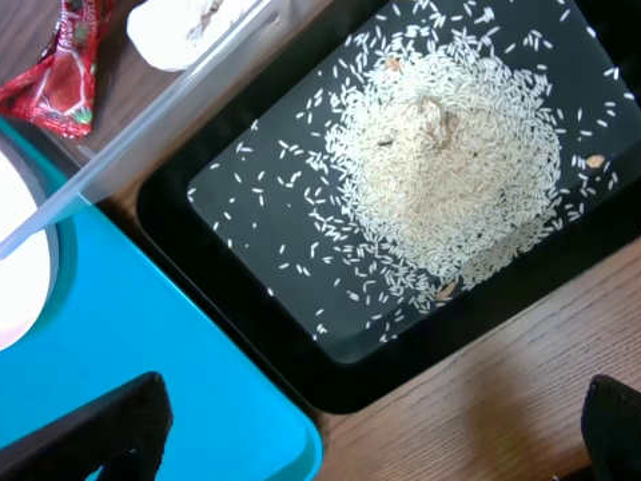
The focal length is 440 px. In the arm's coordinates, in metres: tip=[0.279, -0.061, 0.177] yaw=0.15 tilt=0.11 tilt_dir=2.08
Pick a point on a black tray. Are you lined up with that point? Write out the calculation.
Black tray: at (341, 372)
Spot straight below the gripper: (387, 199)
Offset right in the image ≈ -0.031 m
Offset up in the image ≈ -0.125 m
Image right, in the arm's axes = (cos(yaw), sin(yaw)) = (cos(0.15), sin(0.15)) = (0.989, 0.149)
Image up, in the arm's axes = (-sin(yaw), cos(yaw)) = (-0.149, 0.989)
Move = offset right * image right + offset up * image up = -0.031 * (0.989, 0.149) + (-0.125) * (-0.149, 0.989) = (-0.012, -0.128) m
Goal = tip + move = (0.279, -0.061) + (-0.012, -0.128) = (0.267, -0.189) m
Length of the move = sqrt((-0.012)^2 + (-0.128)^2) = 0.129 m
Lined up (within 0.02 m)? 0.129 >= 0.02, so no
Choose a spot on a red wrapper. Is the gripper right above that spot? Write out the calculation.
Red wrapper: at (47, 98)
Spot straight below the gripper: (387, 199)
Offset right in the image ≈ -0.198 m
Offset up in the image ≈ 0.060 m
Image right, in the arm's axes = (cos(yaw), sin(yaw)) = (cos(0.15), sin(0.15)) = (0.989, 0.149)
Image up, in the arm's axes = (-sin(yaw), cos(yaw)) = (-0.149, 0.989)
Move = offset right * image right + offset up * image up = -0.198 * (0.989, 0.149) + 0.060 * (-0.149, 0.989) = (-0.205, 0.030) m
Goal = tip + move = (0.279, -0.061) + (-0.205, 0.030) = (0.074, -0.031) m
Length of the move = sqrt((-0.205)^2 + 0.030^2) = 0.207 m
Lined up (within 0.02 m)? 0.207 >= 0.02, so no
